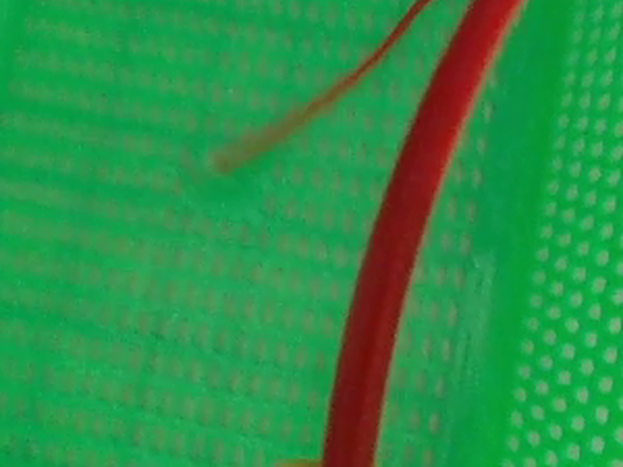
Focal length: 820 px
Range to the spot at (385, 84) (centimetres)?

27.8

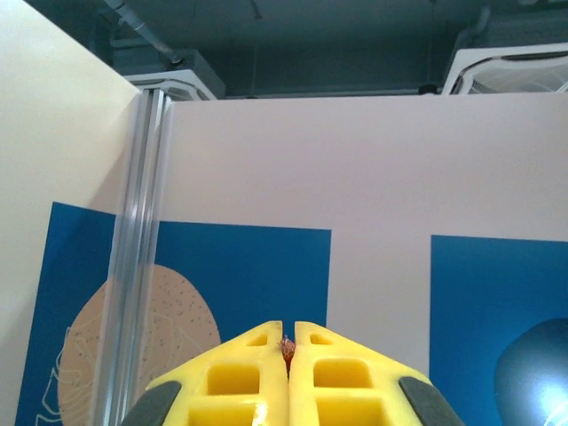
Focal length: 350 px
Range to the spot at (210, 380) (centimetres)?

6.7

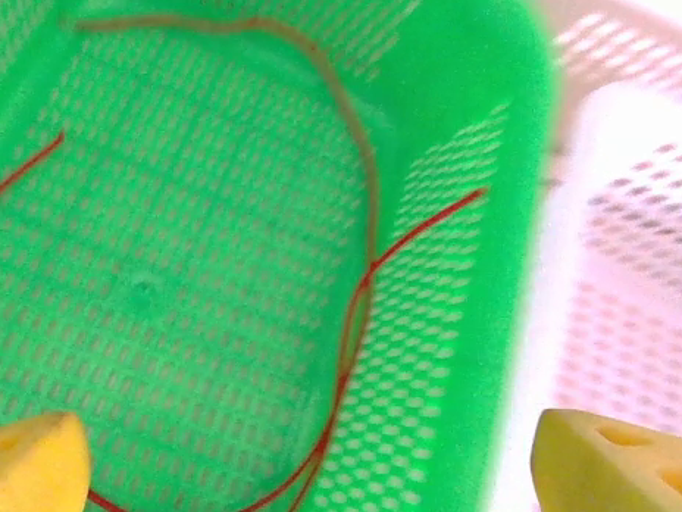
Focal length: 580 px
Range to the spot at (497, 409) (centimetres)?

19.2

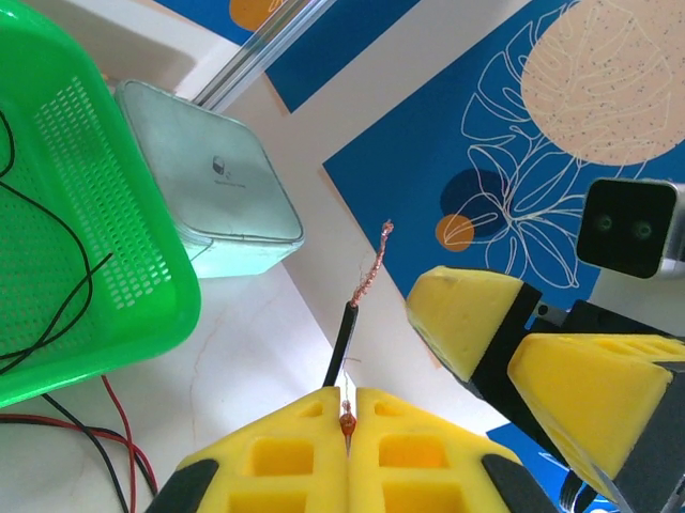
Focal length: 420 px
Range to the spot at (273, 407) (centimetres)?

52.6

